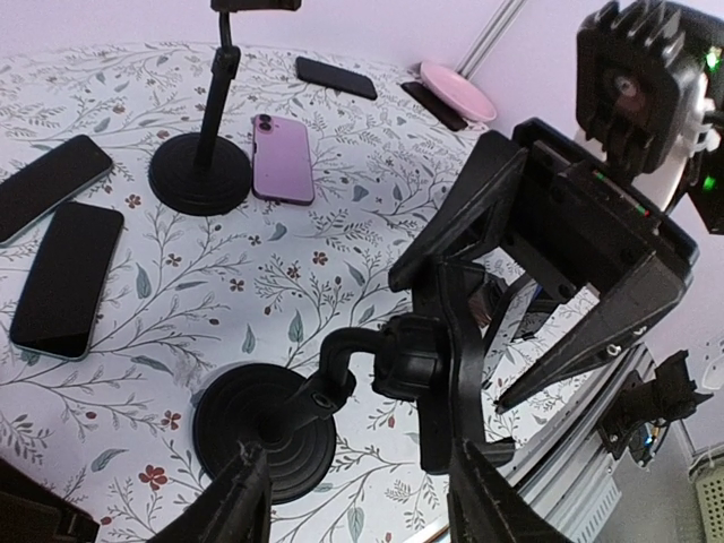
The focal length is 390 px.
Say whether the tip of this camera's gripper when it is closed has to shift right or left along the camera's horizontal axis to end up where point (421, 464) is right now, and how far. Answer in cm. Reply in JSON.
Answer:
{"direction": "right", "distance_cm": 2.1}

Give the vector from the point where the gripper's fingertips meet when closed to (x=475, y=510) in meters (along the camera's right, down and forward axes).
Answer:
(0.026, 0.003, -0.022)

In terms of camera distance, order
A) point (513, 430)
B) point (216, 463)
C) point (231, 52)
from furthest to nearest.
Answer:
point (513, 430) > point (231, 52) > point (216, 463)

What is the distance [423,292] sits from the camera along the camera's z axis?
144 mm

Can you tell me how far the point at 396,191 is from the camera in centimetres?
50.4

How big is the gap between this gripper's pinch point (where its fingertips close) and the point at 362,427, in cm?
23.4

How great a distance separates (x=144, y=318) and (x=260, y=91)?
1.221 feet

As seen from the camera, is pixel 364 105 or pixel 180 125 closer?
pixel 180 125

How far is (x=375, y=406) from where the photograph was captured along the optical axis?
0.33 meters

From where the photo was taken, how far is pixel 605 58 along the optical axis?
0.09 metres

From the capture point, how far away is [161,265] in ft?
1.02

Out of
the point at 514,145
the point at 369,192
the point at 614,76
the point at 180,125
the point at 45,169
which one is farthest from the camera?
the point at 369,192

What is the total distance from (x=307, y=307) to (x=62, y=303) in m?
0.22

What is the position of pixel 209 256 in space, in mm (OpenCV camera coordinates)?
(-136, -9, 336)

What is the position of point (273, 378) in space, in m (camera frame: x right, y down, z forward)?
(-0.067, 0.089, 0.291)

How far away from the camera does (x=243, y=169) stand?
1.293 ft

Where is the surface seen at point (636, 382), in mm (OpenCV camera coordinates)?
(481, 202, 528)

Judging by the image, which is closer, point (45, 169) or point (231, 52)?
point (231, 52)

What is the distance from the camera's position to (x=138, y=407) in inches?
9.49

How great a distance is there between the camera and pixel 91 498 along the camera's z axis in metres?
0.19

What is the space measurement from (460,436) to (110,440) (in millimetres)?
250

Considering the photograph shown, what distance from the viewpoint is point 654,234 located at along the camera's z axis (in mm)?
121

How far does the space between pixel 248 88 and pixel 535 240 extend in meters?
0.47

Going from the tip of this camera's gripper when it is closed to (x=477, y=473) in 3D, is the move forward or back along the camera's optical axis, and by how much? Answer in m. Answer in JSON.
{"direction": "back", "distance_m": 0.019}

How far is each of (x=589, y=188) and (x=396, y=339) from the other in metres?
0.10

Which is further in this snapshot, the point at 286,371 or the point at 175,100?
the point at 175,100

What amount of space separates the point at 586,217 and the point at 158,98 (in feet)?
1.58
